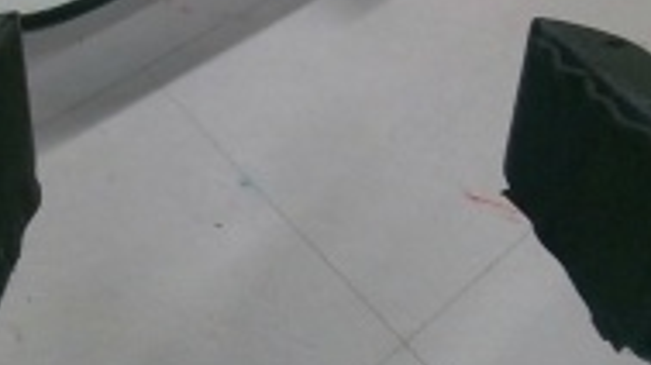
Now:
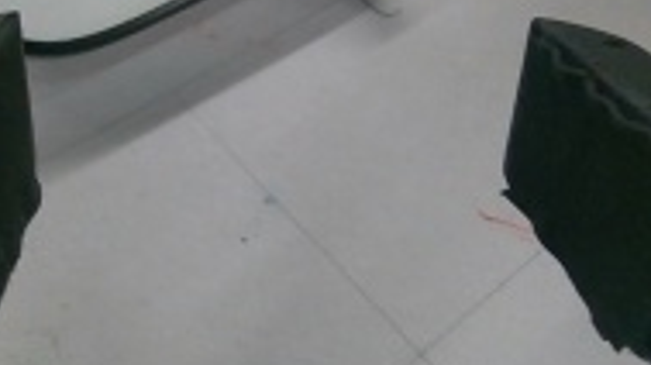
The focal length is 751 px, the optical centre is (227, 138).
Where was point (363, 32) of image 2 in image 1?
[344, 3]
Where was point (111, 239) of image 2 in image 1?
[79, 226]
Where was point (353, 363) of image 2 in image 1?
[333, 354]
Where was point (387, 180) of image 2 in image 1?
[369, 160]
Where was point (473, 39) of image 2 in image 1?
[458, 10]
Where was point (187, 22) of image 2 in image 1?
out of view
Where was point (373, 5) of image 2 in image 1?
out of view
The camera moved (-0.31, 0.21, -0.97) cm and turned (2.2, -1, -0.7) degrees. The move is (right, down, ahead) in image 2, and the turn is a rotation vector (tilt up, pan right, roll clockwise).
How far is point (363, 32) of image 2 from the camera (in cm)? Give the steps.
Match in image 1: (344, 3)
Lens distortion: small
Without the rotation = (344, 3) rotated by (-2.2, 1, 0.7) degrees = (358, 34)
Shift in x = 358 - 363 = -5 px, too small to triangulate
Estimated depth: about 22.0 cm
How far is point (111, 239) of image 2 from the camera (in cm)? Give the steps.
Match in image 1: (79, 226)
Lens distortion: small
Without the rotation = (79, 226) rotated by (-2.2, 1, 0.7) degrees = (91, 253)
Shift in x = 91 - 111 = -20 px
Pixels from centre = 91 - 227 = -136 px
Depth = (focal length * move right - pixels from centre * move ahead) / shift = (751 * (-0.31) - (-136) * (-0.97)) / (-20) = (-232.81 - 131.92) / (-20) = -364.73 / (-20) = 18.2 cm
